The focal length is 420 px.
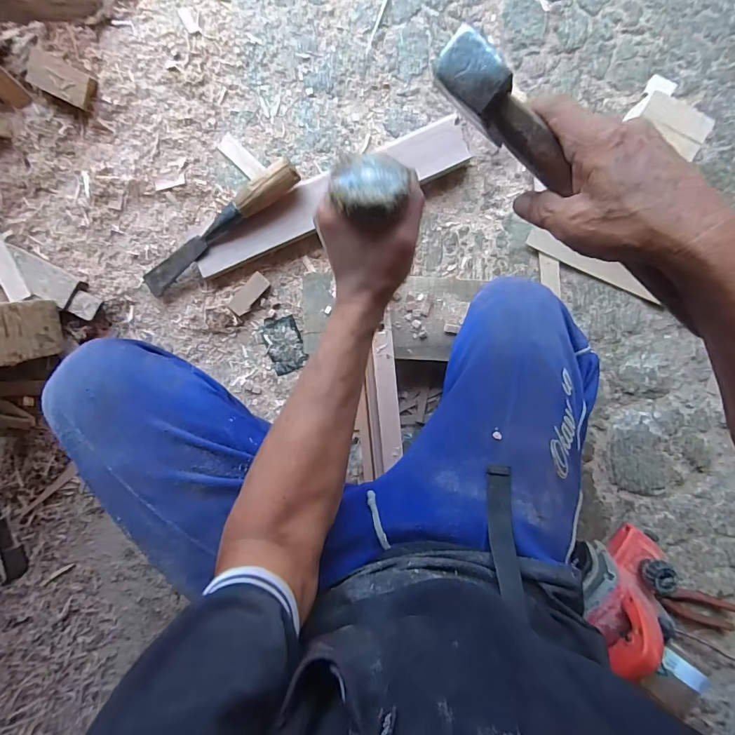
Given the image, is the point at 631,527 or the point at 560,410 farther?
the point at 631,527

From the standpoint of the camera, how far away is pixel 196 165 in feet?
2.07

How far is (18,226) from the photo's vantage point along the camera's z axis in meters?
0.62

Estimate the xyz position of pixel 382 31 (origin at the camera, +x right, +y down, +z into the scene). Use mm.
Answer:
(22, -491, 610)

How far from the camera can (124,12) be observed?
0.61 metres

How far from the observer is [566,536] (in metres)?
0.45

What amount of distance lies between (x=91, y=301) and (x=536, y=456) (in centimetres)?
64.0

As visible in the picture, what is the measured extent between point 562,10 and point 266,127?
0.46 metres

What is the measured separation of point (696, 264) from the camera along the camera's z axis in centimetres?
23.2

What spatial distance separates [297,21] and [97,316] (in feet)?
1.73

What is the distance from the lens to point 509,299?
47.4 cm

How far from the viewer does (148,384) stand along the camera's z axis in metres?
0.38

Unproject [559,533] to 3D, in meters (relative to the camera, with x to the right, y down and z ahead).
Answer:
(0.202, 0.174, 0.438)

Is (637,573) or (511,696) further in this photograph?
(637,573)

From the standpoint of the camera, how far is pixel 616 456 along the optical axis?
0.66 m

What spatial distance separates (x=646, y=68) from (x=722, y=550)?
74.2 cm

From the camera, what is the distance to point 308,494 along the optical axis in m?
0.34

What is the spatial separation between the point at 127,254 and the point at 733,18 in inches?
36.88

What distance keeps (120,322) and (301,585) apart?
0.52m

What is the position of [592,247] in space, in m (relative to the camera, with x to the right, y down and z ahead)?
(0.143, -0.077, 0.265)

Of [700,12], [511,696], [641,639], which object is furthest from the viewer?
[700,12]

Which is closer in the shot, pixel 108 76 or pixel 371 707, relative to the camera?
pixel 371 707

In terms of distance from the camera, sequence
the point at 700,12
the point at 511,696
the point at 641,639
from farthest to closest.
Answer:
the point at 700,12, the point at 641,639, the point at 511,696
